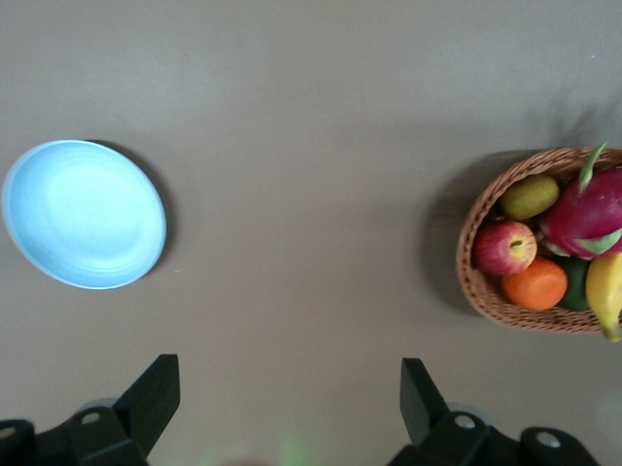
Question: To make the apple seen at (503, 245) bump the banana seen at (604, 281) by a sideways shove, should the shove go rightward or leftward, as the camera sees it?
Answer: rightward

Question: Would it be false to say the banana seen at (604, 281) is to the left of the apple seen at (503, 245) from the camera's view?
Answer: yes

